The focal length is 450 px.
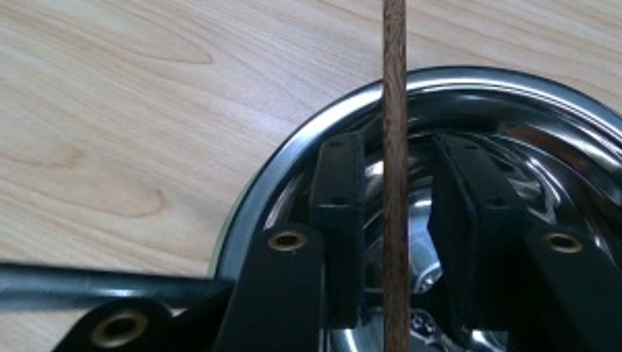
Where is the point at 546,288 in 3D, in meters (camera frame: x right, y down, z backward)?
(0.032, 0.016, -0.059)

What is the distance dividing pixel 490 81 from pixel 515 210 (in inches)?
2.43

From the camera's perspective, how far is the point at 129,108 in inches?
7.76

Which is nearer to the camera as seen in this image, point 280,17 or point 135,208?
point 135,208

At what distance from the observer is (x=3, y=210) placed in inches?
7.42

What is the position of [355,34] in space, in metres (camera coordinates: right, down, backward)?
(0.020, -0.064, -0.199)

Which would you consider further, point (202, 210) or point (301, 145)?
point (202, 210)

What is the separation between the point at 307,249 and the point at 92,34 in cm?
18.7

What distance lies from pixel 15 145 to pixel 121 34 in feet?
0.208

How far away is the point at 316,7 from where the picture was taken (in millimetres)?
205

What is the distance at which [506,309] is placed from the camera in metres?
0.072

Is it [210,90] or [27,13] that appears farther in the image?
[27,13]

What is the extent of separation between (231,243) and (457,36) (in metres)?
0.146

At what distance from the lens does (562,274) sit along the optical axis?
60 millimetres

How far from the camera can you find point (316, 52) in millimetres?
198

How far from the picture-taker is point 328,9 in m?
0.204

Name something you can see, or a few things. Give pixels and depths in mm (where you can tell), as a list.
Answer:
- thin wooden chopstick (394, 34)
- thin metal rod (59, 284): 86 mm

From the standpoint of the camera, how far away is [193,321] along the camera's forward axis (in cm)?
6.6
